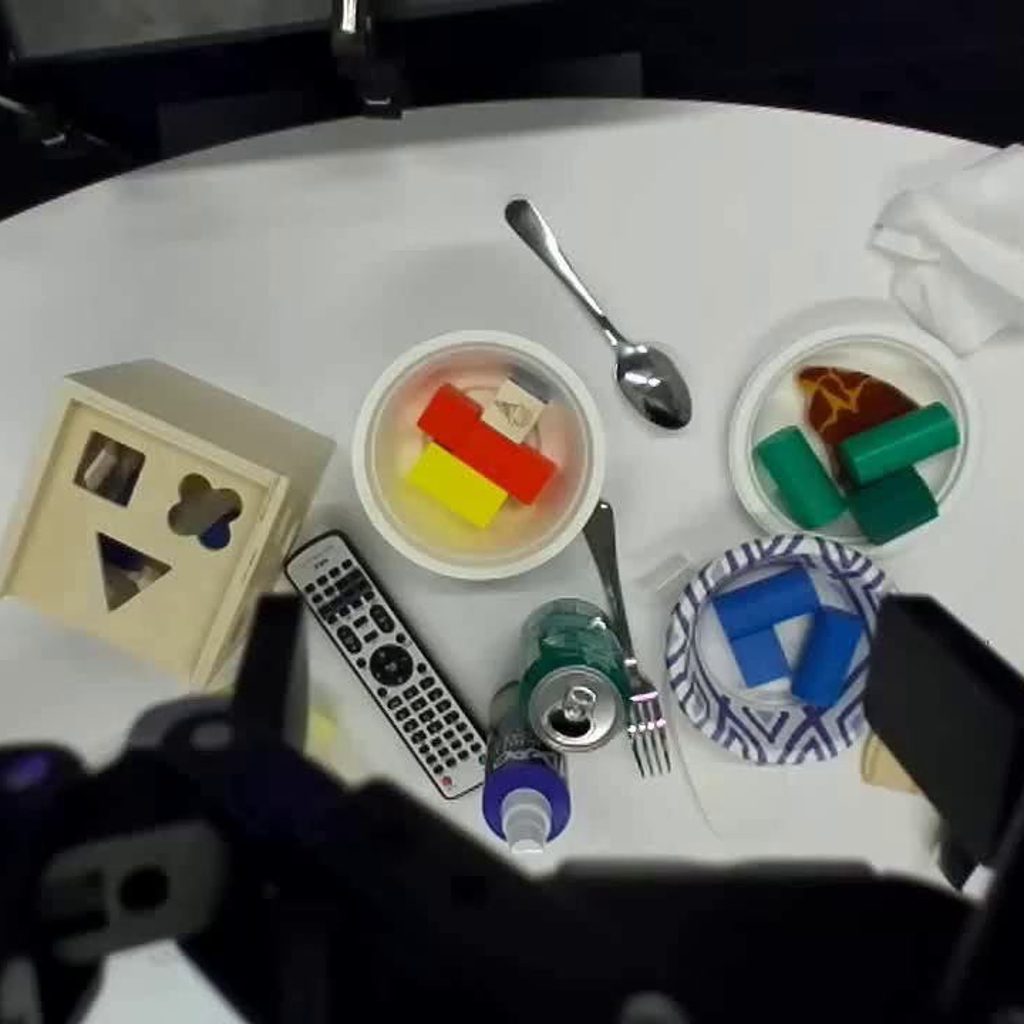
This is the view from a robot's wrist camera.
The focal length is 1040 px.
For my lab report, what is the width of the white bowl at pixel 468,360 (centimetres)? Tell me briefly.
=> It measures about 15.8 centimeters.
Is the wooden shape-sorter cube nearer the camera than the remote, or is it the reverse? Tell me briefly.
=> That would be the wooden shape-sorter cube.
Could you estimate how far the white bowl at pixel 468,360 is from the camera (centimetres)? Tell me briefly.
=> The white bowl at pixel 468,360 sits about 66.3 centimeters away.
